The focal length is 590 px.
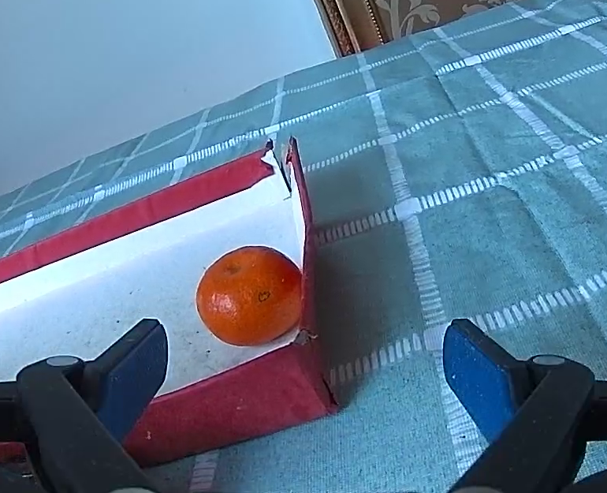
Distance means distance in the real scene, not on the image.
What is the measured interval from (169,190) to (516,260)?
21.7 centimetres

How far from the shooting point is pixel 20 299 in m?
0.373

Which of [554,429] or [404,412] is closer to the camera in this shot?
[554,429]

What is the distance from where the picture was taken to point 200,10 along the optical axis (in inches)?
32.82

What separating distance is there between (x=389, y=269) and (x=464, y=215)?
4.7cm

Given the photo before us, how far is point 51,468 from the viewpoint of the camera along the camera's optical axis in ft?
0.219

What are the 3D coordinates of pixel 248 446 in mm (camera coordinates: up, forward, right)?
(-71, 201, -19)

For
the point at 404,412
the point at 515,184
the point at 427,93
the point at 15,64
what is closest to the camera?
the point at 404,412

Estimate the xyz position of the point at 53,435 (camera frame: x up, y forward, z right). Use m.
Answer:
(-0.026, 0.071, -0.033)

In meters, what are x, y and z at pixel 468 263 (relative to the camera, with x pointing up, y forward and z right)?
(-0.008, 0.242, 0.069)

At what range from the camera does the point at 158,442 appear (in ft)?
0.650

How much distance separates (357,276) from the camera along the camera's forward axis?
267 mm

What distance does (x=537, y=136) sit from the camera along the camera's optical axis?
1.021 feet

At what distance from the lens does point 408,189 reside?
31.8 cm

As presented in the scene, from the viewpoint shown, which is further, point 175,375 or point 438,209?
point 438,209

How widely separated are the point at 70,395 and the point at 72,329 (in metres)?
0.259

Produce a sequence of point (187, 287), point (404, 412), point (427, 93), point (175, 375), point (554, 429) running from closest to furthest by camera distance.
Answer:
point (554, 429) < point (404, 412) < point (175, 375) < point (187, 287) < point (427, 93)

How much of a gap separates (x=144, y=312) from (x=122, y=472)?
25.1 centimetres

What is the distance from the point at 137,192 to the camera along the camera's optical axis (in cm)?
50.2

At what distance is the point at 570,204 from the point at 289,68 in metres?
0.715

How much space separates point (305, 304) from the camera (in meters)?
0.205

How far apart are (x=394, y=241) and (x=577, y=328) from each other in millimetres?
111

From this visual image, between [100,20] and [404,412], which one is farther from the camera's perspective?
[100,20]
